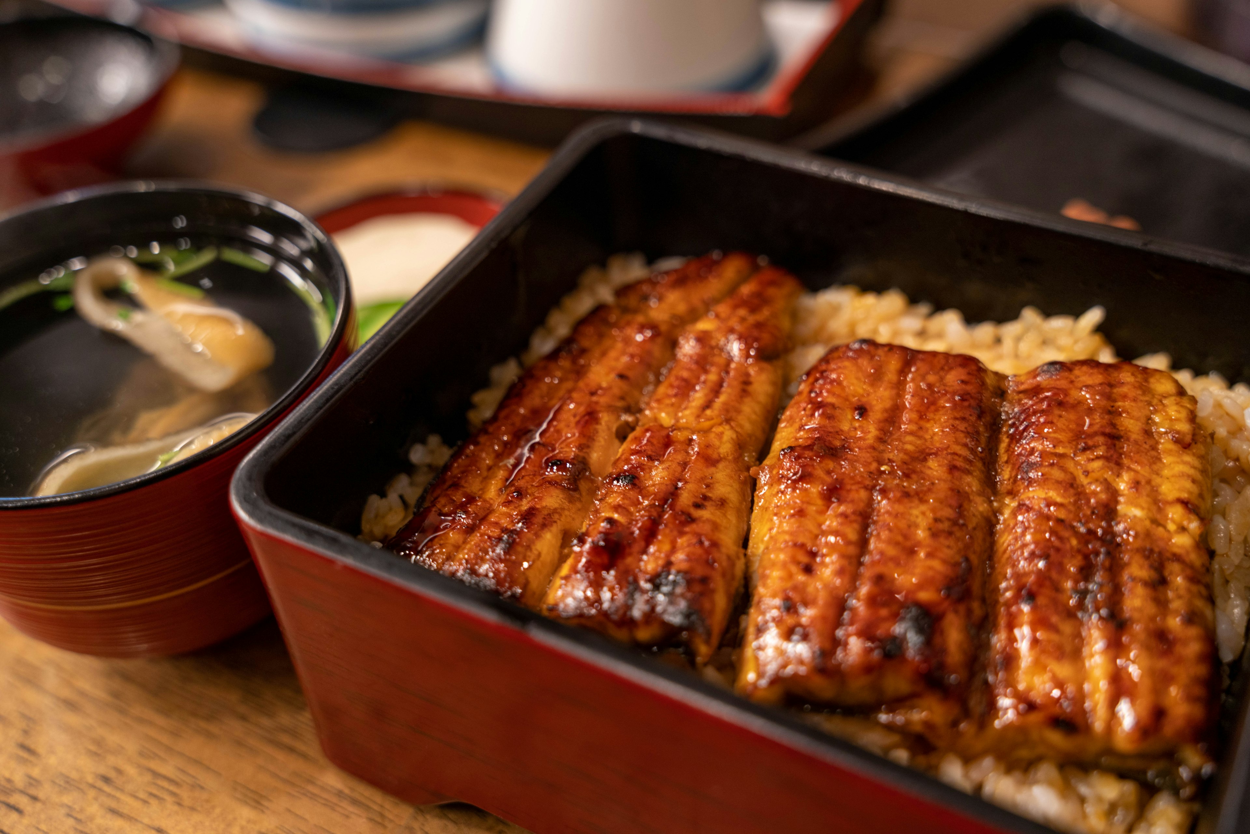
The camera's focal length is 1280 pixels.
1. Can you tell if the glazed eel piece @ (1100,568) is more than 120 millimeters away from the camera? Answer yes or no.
yes
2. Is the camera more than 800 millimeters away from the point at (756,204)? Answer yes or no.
no
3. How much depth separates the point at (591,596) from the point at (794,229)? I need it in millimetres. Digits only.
92
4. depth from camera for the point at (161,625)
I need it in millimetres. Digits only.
312
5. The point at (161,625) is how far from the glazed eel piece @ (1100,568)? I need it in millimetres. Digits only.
219
